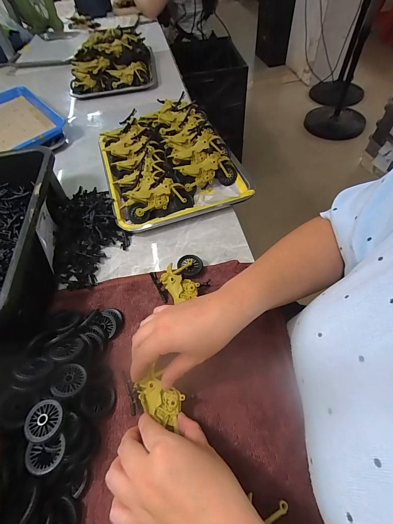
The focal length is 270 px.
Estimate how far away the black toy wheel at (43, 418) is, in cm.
26.2
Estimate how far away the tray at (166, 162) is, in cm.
55.9
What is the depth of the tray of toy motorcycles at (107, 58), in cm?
84.4
